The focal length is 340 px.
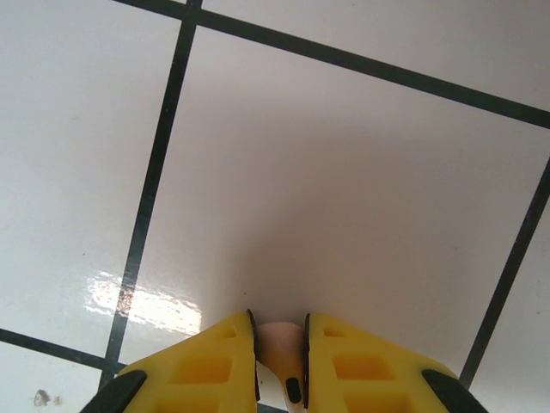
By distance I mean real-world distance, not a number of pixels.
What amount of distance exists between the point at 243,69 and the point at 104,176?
0.05m

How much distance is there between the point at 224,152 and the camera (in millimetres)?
89

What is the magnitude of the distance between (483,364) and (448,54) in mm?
85

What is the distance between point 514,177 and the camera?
88 millimetres

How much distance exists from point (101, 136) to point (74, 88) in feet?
0.05

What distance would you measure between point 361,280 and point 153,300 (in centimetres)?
5.9

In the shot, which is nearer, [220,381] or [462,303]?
[220,381]

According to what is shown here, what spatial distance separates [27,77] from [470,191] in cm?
12.0

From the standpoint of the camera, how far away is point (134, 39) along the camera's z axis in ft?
0.28

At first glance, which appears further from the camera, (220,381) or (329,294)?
(329,294)

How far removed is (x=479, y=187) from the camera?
88 mm

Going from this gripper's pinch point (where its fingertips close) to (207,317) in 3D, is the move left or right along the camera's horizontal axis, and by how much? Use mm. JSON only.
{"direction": "left", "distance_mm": 21}

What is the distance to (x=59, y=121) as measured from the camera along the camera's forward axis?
89mm

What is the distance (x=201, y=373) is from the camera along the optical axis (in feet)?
0.23

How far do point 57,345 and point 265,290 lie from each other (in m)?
0.06

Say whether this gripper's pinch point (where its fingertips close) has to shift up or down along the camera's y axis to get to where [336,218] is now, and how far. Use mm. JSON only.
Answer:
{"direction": "up", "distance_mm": 32}

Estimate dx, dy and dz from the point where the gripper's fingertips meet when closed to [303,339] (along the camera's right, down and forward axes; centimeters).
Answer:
(0.6, 0.1, 0.1)

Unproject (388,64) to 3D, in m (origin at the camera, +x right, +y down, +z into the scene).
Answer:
(0.029, -0.037, 0.085)

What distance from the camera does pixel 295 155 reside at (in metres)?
0.09

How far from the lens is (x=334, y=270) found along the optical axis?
0.09 m

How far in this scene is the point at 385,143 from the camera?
0.287ft

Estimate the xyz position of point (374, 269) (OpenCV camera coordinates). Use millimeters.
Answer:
(27, 16, 92)

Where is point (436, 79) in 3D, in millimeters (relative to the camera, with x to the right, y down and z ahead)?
(41, -33, 85)

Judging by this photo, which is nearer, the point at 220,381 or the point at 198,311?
the point at 220,381

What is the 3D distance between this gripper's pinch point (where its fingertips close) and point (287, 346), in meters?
0.003
